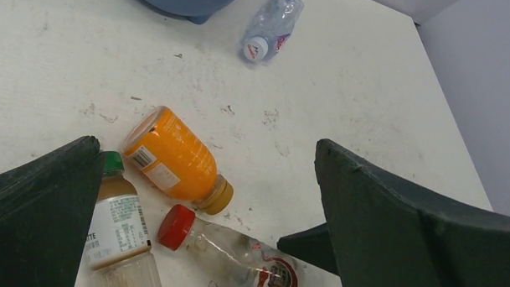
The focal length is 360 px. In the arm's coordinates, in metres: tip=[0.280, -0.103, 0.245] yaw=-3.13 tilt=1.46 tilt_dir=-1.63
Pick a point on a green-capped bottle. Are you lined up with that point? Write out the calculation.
Green-capped bottle: pixel (117, 221)
Spot straight below the gripper: (81, 242)
Offset right in the image ≈ 0.016 m
Offset up in the image ≈ 0.010 m
Image right, in the arm's axes = (cos(yaw), sin(yaw)) = (cos(-3.13), sin(-3.13)) = (-1.000, -0.012)
Image up, in the arm's axes = (-sin(yaw), cos(yaw)) = (0.012, -1.000)
Move = offset right × image right + offset up × image up = 0.016 × (-1.000, -0.012) + 0.010 × (0.012, -1.000) = (-0.016, -0.010) m
Target = tip + move = (0.280, -0.103) + (-0.016, -0.010) = (0.264, -0.113) m
Distance to move = √((-0.016)² + (-0.010)²) = 0.019 m
Lined up (within 0.02 m)? 0.019 < 0.02, so yes
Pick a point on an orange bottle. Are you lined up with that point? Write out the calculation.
Orange bottle: pixel (176, 158)
Spot straight below the gripper: (81, 242)
Offset right in the image ≈ 0.057 m
Offset up in the image ≈ 0.069 m
Image right, in the arm's axes = (cos(yaw), sin(yaw)) = (cos(-3.13), sin(-3.13)) = (-1.000, -0.012)
Image up, in the arm's axes = (-sin(yaw), cos(yaw)) = (0.012, -1.000)
Move = offset right × image right + offset up × image up = 0.057 × (-1.000, -0.012) + 0.069 × (0.012, -1.000) = (-0.056, -0.070) m
Target = tip + move = (0.280, -0.103) + (-0.056, -0.070) = (0.224, -0.173) m
Distance to move = √((-0.056)² + (-0.070)²) = 0.090 m
Lined up (within 0.02 m)? 0.090 ≥ 0.02, so no
